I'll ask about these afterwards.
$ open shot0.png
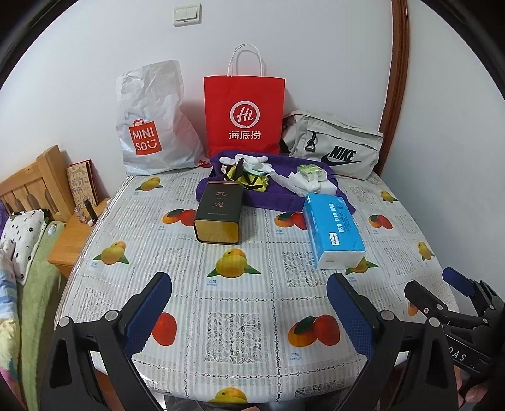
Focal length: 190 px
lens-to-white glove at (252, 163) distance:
49.7 cm
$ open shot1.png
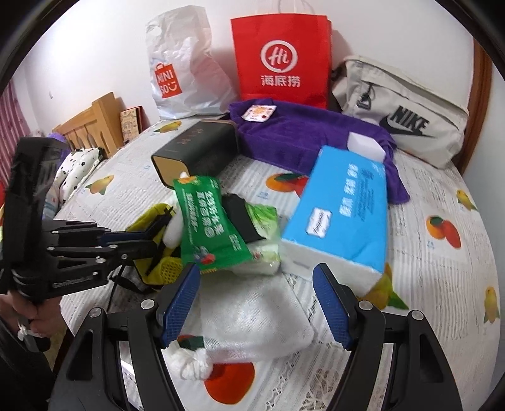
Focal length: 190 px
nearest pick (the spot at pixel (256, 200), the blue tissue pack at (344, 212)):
the blue tissue pack at (344, 212)
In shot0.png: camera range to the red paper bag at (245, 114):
49.6 cm
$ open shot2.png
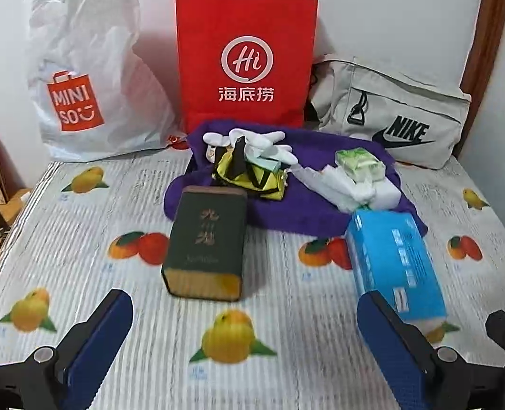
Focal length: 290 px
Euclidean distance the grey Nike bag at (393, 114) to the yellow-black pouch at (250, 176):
29.4 cm
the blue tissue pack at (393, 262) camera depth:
29.2 cm
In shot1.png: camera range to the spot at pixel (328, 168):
19.5 cm
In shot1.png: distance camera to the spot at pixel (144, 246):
15.8 cm
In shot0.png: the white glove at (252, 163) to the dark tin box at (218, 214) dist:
22.9 cm
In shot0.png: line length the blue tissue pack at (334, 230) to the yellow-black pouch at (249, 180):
25.1 cm
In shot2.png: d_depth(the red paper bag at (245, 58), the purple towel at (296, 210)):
7.0 cm
